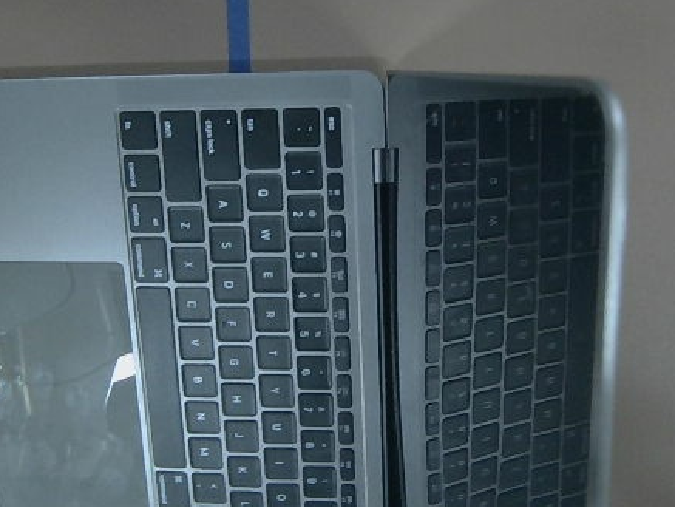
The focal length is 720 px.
Is the point at 39,472 nearer to the camera than the point at 663,282, or the other way round?

the point at 663,282

How far is the point at 184,342 from where the picture was taken?

349 mm

Work out how far the point at 170,504 is from the camera's viewpoint.

375 mm

